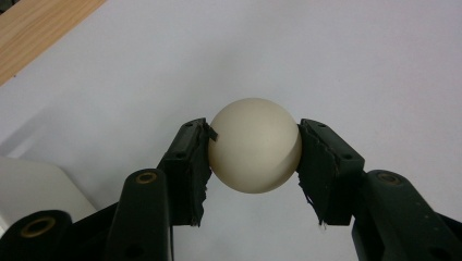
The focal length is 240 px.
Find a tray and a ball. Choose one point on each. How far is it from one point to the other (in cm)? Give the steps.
Tray: at (33, 190), depth ≈ 15.5 cm
Ball: at (254, 145), depth ≈ 9.1 cm
Gap in the image plane ≈ 14.4 cm
Depth gap = 15.5 − 9.1 = 6.4 cm
Total distance = √(gap in the image plane² + depth gap²) = √(14.4² + 6.4²) = 15.8 cm
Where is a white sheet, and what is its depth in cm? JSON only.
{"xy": [337, 60], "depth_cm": 23.8}
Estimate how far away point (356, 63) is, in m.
0.237
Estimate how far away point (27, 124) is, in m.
0.229
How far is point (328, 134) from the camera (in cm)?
9.0
